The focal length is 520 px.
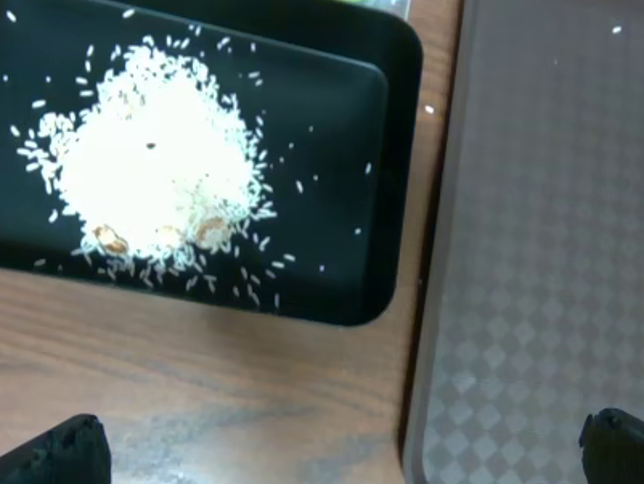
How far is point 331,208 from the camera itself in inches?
12.44

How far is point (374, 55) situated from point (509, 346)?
0.200 m

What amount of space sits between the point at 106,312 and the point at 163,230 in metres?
0.054

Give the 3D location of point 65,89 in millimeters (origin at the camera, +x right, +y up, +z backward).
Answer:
(-148, 88, -309)

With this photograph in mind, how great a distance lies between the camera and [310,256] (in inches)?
12.11

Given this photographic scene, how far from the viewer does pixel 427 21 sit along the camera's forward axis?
360 millimetres

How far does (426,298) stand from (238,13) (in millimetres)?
205

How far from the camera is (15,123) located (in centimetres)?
30.0

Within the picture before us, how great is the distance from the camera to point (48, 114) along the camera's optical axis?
0.304 meters

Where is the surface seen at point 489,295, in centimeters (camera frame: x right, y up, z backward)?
(10.3, -3.3, -31.8)

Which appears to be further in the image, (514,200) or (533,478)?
(514,200)

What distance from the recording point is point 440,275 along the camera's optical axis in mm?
314

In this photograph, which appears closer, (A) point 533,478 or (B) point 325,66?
(A) point 533,478

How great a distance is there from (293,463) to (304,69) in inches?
9.30

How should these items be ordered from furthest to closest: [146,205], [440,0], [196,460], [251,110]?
[440,0]
[251,110]
[146,205]
[196,460]

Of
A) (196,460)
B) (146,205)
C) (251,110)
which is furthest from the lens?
(251,110)

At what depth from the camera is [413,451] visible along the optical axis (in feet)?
0.923

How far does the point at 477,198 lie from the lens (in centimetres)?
33.2

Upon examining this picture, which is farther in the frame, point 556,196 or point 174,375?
point 556,196

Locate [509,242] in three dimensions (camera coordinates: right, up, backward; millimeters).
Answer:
(120, 0, -328)

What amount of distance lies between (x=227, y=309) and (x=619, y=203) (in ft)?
0.883

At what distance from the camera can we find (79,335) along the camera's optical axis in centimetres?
28.2

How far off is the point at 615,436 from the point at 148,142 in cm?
28.5
